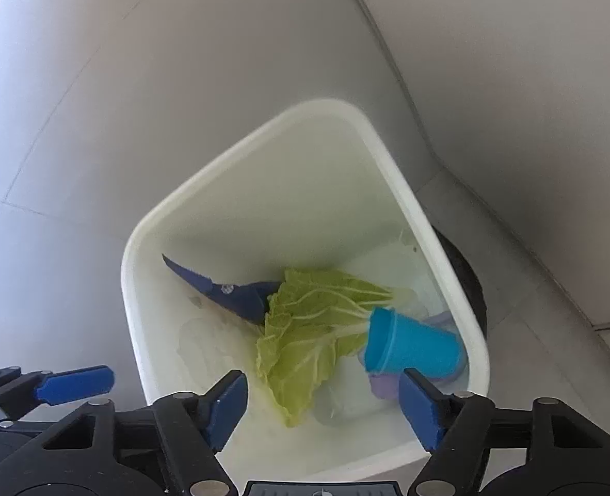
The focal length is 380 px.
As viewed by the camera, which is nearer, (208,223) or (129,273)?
(129,273)

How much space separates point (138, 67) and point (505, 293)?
1.861ft

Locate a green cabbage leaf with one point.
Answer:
(307, 336)

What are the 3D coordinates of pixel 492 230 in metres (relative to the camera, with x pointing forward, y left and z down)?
(0.567, -0.298, -0.032)

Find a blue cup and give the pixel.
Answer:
[412,348]

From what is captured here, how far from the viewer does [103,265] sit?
0.41 m

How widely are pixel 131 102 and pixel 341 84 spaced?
0.21 metres

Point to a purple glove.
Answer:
(387, 386)

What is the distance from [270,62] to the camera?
0.33 meters

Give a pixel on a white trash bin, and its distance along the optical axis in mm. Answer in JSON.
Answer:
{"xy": [219, 186], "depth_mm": 281}

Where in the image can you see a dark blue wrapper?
(229, 292)

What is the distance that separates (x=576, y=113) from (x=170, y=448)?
260 millimetres

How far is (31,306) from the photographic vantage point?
37.7 centimetres

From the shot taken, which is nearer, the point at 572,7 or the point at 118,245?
the point at 572,7

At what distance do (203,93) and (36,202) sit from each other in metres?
0.19

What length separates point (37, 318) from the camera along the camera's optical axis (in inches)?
15.56

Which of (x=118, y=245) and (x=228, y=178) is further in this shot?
(x=118, y=245)

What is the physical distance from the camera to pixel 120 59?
25.3cm

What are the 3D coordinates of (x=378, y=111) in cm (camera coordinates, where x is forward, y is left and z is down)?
(43.7, -8.5, -16.5)

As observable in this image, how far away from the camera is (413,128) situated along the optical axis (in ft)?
1.61

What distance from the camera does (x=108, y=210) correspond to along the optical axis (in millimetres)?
359

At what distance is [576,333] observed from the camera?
1.536 ft
